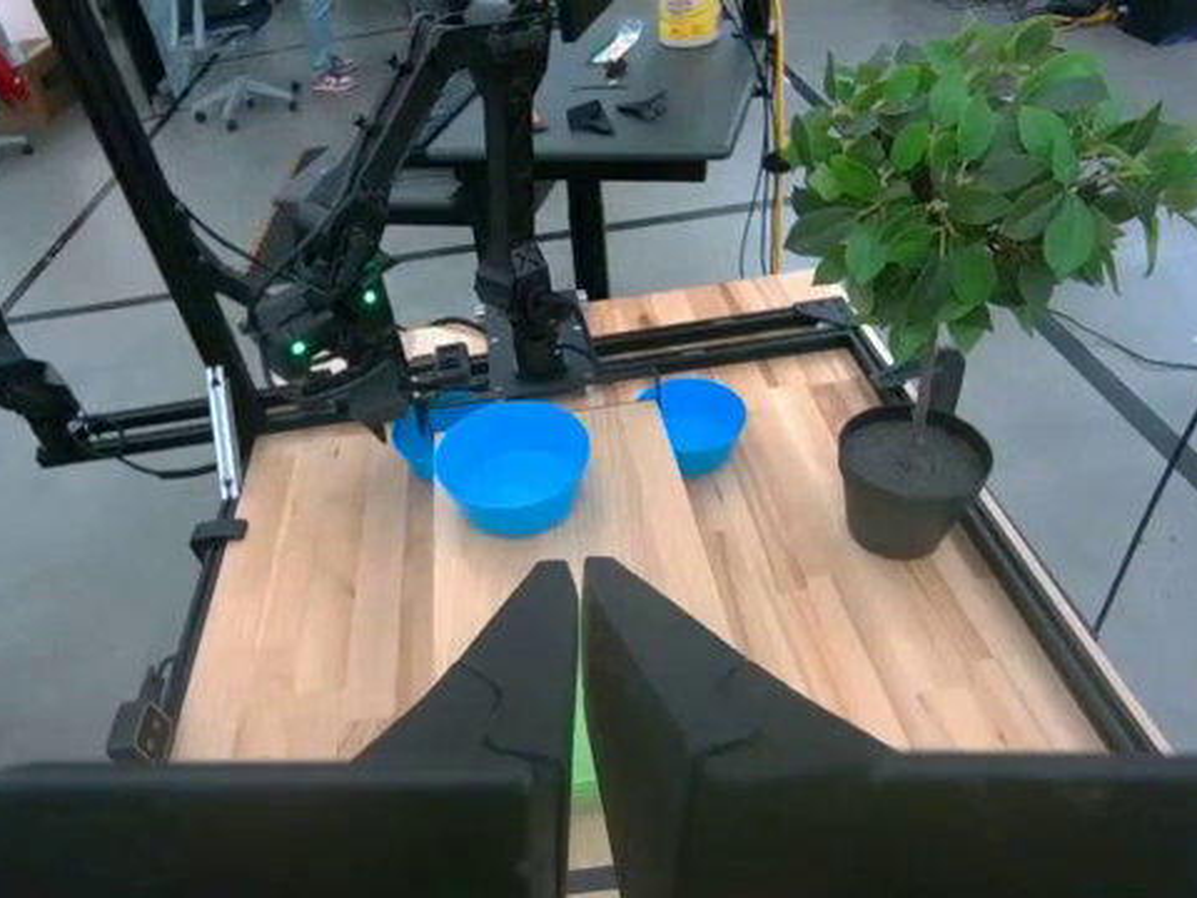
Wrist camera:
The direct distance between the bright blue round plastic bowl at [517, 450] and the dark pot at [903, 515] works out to 32.6 centimetres.
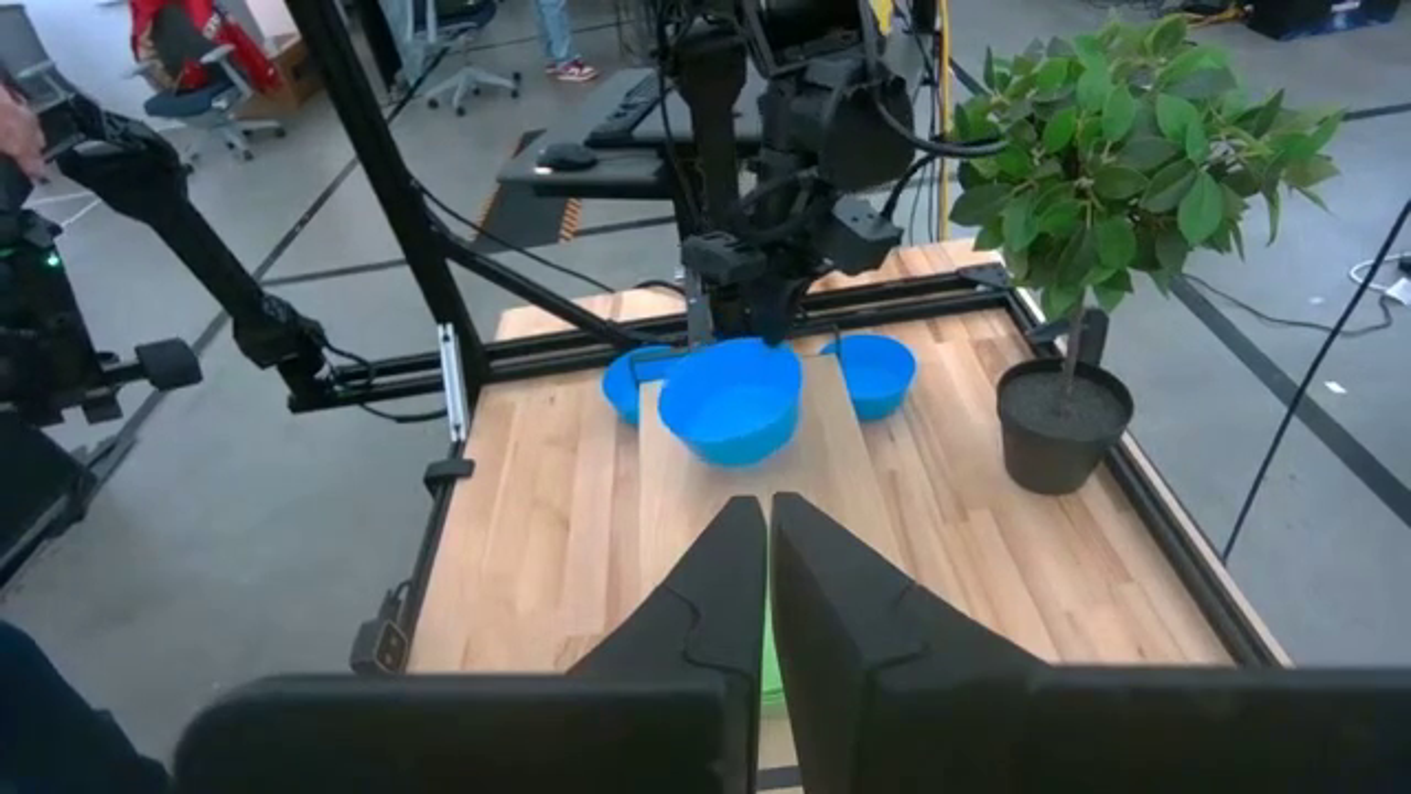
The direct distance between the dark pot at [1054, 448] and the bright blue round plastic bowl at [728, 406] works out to 30.9 centimetres.
